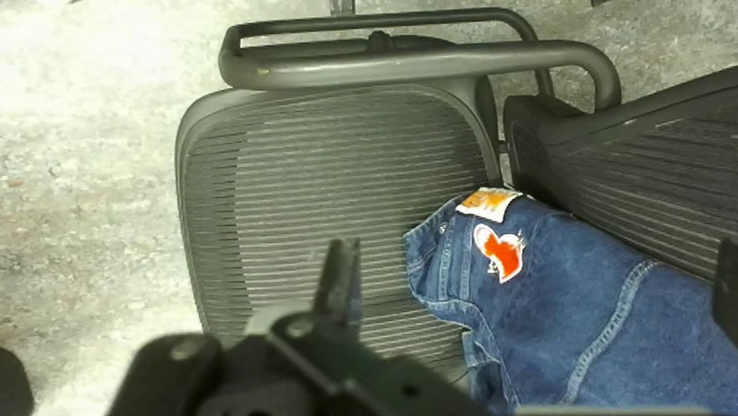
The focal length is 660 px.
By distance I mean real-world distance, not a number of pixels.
The Euclidean distance from pixel (534,167) to pixel (373,89) measures 23.7 cm.
The Euclidean distance from pixel (651,68) to pixel (544,392) measures 91.5 cm.
The Euclidean distance from pixel (281,331) to pixel (285,38) measures 120.4 cm.
Measured from the camera, pixel (534,167) is 83.0 cm away.
Checking pixel (544,392) against pixel (281,331), the one with less depth is pixel (281,331).
The depth of pixel (373,89) is 87.5 cm.
Looking through the camera, pixel (285,38) is about 126.0 cm away.
The camera is separated from pixel (651,68) by 136.6 cm.
